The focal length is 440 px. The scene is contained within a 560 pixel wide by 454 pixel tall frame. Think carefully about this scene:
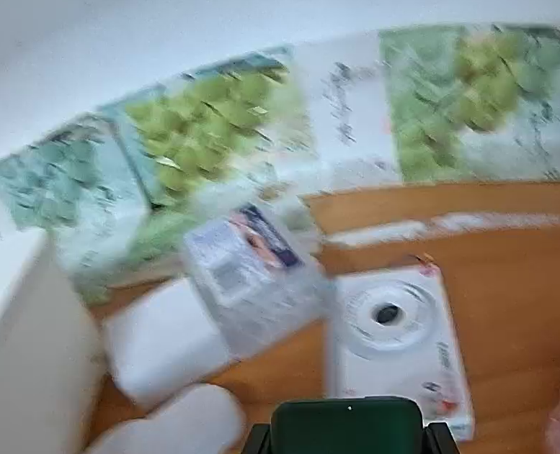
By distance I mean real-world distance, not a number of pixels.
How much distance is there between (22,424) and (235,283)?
123 millimetres

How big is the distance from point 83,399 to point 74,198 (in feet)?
0.723

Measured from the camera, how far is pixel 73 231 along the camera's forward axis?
0.391 metres

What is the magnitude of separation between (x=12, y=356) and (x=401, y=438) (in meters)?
0.165

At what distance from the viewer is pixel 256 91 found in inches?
12.27

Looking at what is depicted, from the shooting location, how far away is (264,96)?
0.314 m

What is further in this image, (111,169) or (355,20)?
(111,169)

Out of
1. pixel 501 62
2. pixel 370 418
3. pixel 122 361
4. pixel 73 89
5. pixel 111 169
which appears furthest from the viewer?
pixel 111 169

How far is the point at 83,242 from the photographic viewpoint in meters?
0.371

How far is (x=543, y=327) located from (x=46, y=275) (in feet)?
0.801

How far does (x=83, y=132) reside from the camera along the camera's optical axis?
0.334m

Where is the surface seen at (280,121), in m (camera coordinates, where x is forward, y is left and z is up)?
(0.326, 0.002, 0.079)

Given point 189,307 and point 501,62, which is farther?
point 501,62

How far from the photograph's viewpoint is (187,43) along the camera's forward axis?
0.293m

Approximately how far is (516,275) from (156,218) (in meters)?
0.272

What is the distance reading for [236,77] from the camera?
307 millimetres

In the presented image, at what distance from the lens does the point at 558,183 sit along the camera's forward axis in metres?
0.267

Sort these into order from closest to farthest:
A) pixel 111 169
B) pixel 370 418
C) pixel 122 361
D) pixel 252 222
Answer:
pixel 370 418 → pixel 122 361 → pixel 252 222 → pixel 111 169

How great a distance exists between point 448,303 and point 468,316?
0.043 feet

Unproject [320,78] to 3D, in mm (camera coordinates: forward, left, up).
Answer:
(303, -25, 106)

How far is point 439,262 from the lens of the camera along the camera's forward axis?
236 mm

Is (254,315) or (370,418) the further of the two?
(254,315)

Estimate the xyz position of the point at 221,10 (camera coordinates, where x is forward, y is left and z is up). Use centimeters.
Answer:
(27.8, 4.4, 15.0)
